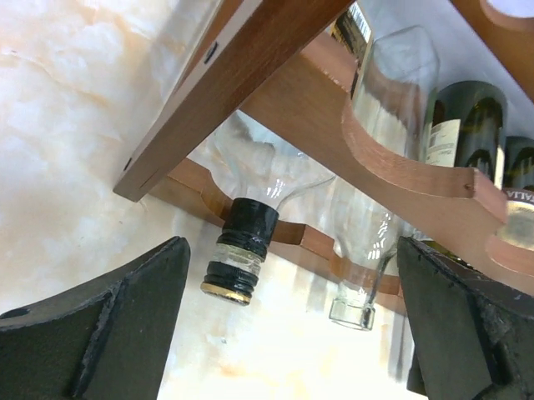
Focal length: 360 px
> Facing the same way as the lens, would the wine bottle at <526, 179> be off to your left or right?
right
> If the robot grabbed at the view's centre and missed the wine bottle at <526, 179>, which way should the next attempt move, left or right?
right
